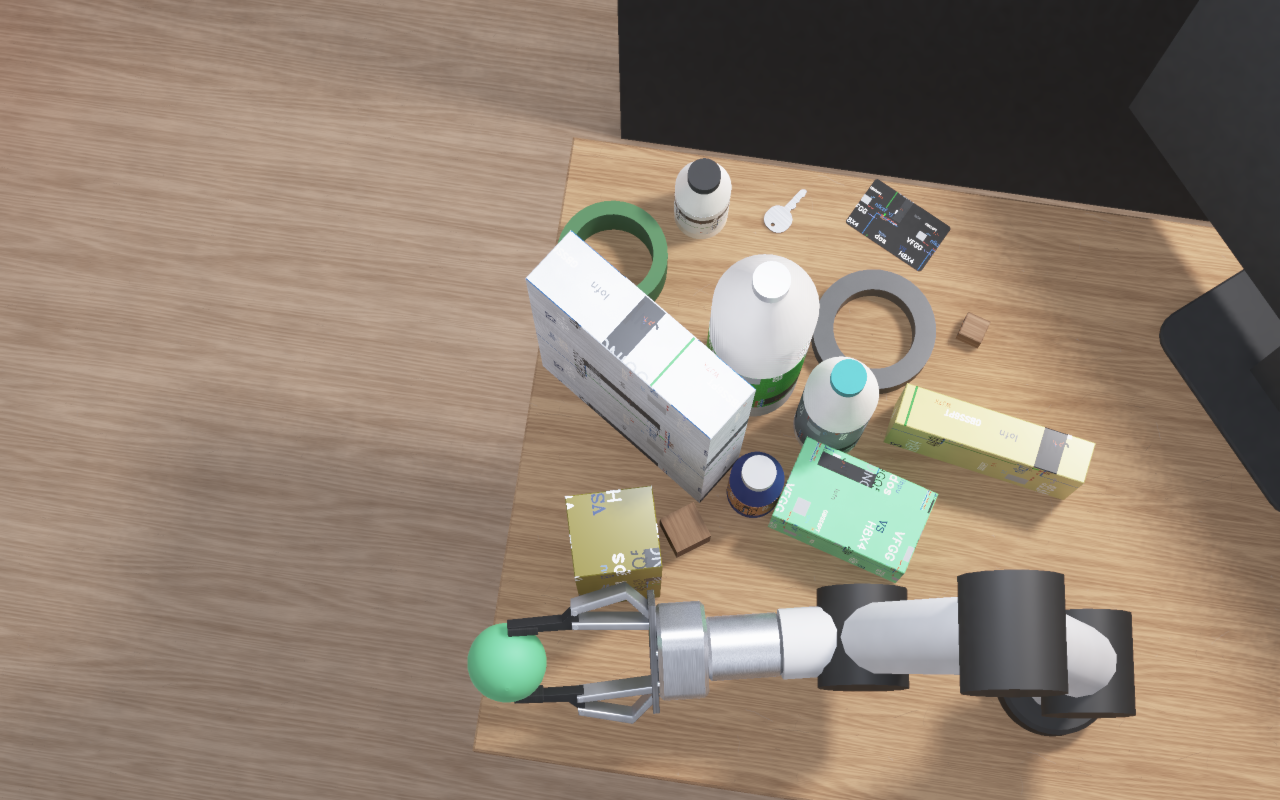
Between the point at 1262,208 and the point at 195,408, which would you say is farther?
the point at 195,408

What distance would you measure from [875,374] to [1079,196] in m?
1.08

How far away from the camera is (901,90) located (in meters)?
2.56

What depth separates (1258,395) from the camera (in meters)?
1.89

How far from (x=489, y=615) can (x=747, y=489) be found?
3.367 feet

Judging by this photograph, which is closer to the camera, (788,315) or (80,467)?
(788,315)

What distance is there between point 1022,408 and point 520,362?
1068mm

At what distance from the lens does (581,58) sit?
292.0 centimetres

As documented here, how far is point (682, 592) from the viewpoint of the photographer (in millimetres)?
1856

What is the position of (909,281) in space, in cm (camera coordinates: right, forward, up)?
(25.0, 189.4, 11.0)

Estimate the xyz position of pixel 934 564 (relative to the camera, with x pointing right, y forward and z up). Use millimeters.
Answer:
(269, 1861, -150)

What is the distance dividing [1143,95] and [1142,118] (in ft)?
0.11

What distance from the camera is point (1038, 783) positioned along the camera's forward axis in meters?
1.82

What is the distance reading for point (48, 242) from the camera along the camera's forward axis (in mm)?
2861

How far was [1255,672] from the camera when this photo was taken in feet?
6.04

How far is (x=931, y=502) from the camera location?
5.925 ft

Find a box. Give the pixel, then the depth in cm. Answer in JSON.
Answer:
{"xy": [853, 510], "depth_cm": 180.5}

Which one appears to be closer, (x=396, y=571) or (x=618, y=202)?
(x=618, y=202)
